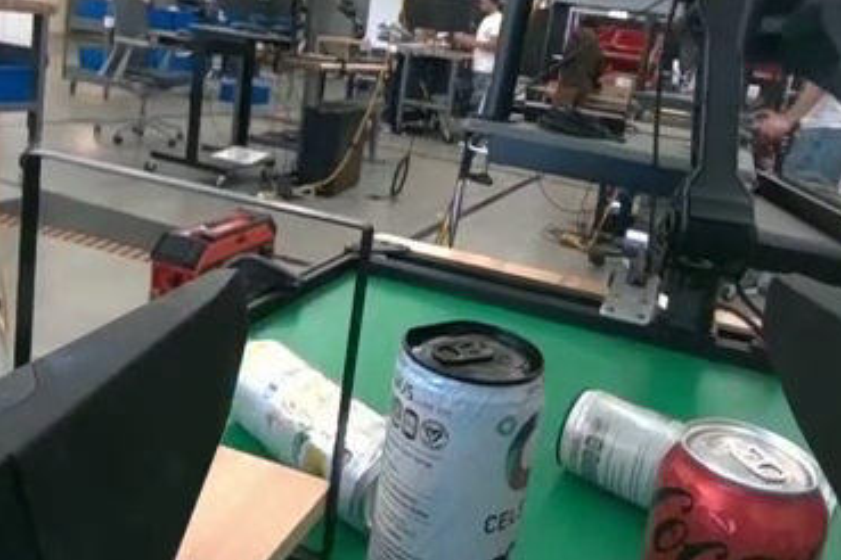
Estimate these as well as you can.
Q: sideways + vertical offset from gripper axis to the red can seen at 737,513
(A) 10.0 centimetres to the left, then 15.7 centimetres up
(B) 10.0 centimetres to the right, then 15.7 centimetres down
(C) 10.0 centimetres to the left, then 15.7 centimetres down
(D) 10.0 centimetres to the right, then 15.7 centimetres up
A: (B) 10.0 centimetres to the right, then 15.7 centimetres down
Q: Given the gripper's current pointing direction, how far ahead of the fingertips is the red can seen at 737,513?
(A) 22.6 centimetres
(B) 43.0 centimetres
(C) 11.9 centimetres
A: (C) 11.9 centimetres
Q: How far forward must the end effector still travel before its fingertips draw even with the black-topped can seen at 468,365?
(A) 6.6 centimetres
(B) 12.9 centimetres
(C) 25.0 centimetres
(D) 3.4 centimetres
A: (B) 12.9 centimetres
